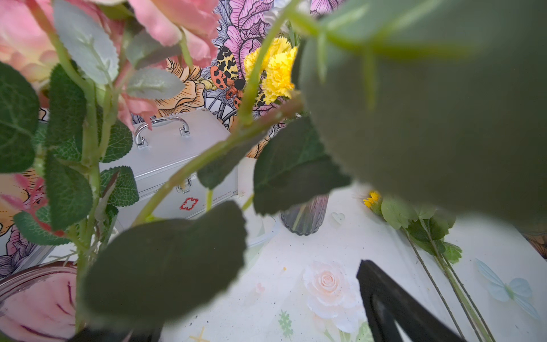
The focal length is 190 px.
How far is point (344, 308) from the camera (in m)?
0.35
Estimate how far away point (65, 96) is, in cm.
9.1
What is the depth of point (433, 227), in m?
0.43
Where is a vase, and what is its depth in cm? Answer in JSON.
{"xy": [302, 219], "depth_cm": 40.9}
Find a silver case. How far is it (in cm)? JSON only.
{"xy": [156, 160], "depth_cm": 34.1}
